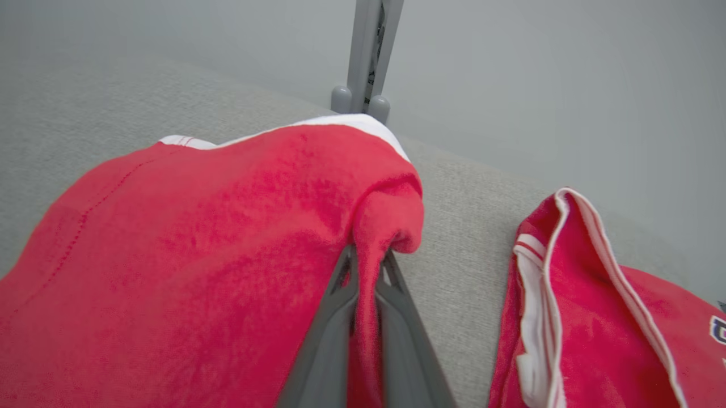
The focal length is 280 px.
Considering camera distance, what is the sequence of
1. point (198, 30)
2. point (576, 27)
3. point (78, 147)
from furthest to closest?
1. point (198, 30)
2. point (576, 27)
3. point (78, 147)

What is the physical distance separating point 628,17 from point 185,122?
47.7 centimetres

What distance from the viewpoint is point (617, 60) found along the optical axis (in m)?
0.331

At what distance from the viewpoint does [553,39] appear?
0.341 meters

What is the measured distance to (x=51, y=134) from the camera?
188 mm

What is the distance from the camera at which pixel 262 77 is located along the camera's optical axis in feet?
1.604

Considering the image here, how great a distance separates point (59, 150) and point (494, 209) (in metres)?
0.328

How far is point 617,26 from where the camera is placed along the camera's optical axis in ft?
1.009

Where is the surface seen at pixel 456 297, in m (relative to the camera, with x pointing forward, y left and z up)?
(0.177, -0.061, -0.060)

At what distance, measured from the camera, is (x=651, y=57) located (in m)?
0.315

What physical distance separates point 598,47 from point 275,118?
1.295ft

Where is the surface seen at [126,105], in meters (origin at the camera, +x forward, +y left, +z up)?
(0.227, 0.196, 0.082)

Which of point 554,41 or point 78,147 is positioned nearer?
point 78,147

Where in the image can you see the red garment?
(199, 255)

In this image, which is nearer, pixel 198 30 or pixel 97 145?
pixel 97 145

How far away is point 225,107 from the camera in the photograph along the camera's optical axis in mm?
258

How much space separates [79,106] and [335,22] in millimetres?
323

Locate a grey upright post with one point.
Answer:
[369,50]

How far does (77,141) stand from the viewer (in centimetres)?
18.9
